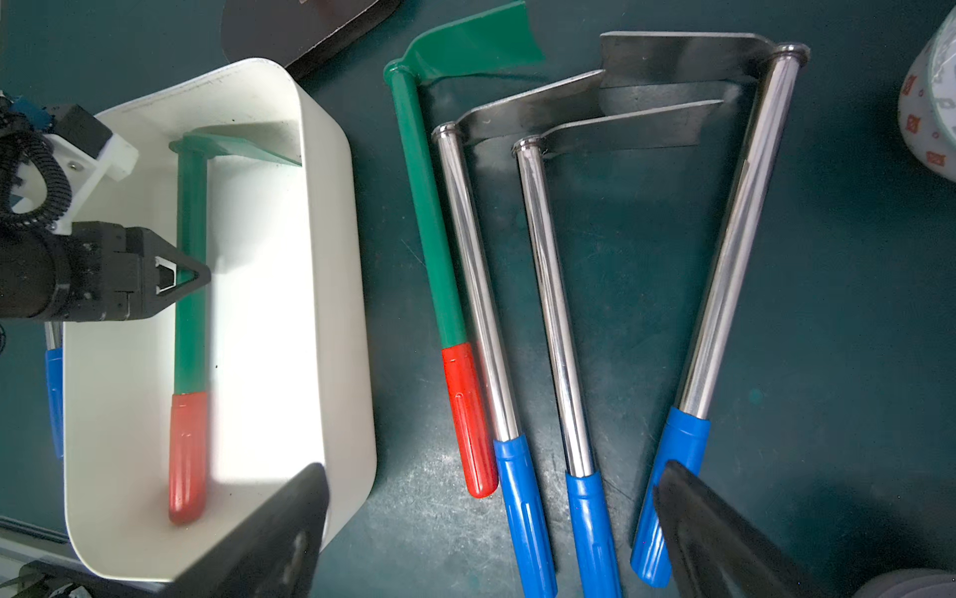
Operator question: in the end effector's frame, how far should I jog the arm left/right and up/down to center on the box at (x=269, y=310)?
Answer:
left 22.0 centimetres, then down 7.6 centimetres
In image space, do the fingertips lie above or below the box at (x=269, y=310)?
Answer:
below
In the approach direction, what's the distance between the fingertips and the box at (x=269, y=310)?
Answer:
22.7 centimetres
